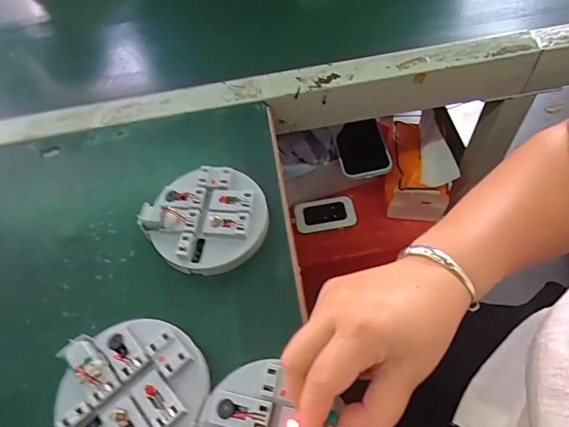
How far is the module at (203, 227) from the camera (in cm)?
37.3
